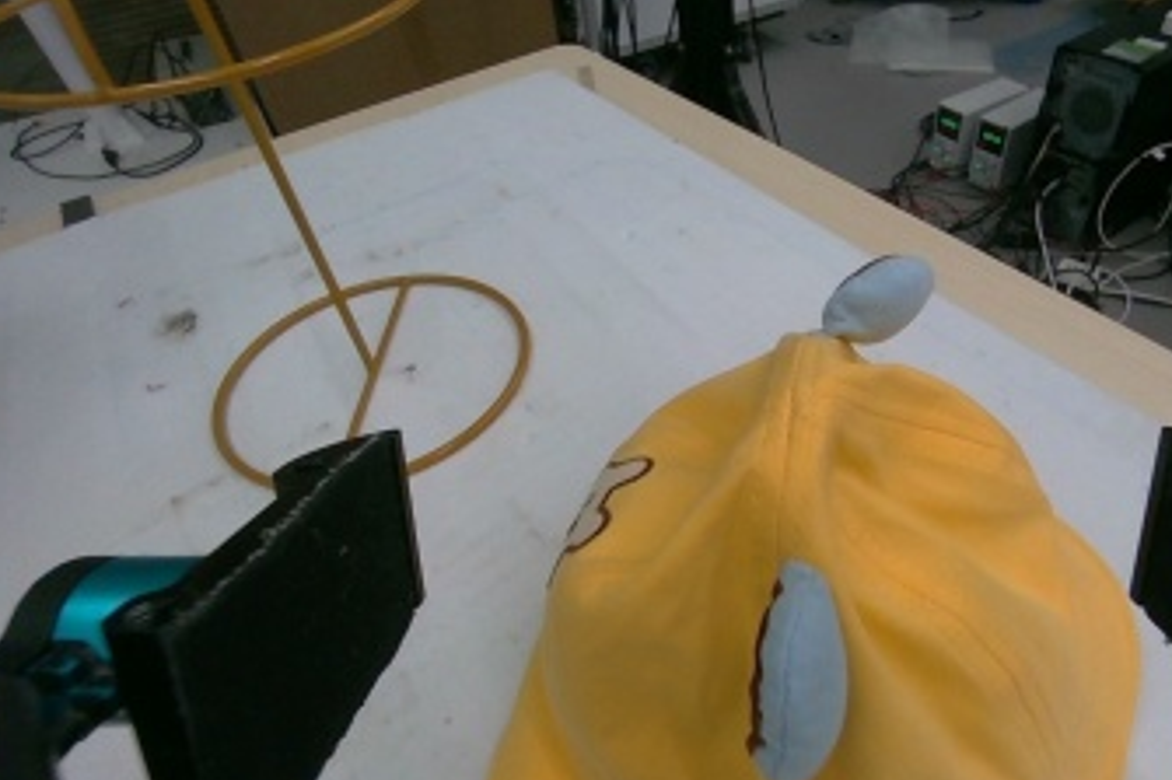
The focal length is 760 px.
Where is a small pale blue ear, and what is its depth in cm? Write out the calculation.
Location: (879, 299)
Endpoints: (841, 337), (917, 261)
Size in pixels = √((917 − 841)² + (337 − 261)²) = 107 px
Real size ≈ 3.0 cm
Depth = focal length × real size / size in pixels = 760 × 3.0 / 107 = 21.3 cm
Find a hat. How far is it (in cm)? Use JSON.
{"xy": [834, 659], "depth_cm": 14.4}
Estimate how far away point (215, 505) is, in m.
0.34
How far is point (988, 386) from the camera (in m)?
0.35
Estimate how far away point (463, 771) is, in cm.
24.8
